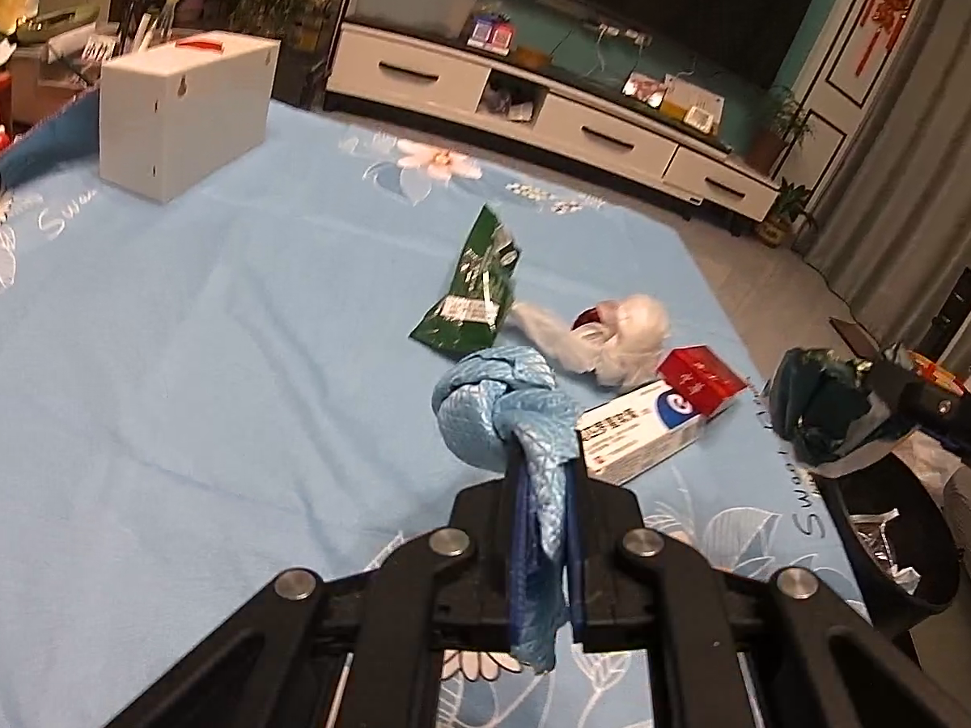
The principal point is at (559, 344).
Q1. Find the green wrapper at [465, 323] in the camera frame (x right, y down, z forward) and report its coordinates in inches.
A1. [-2.0, 0.0, 13.2]

Q2. Determine the vector, in inches, from the camera's origin to the blue rag, with components along x right, y down, z forward.
A2. [-0.4, 0.7, 4.7]

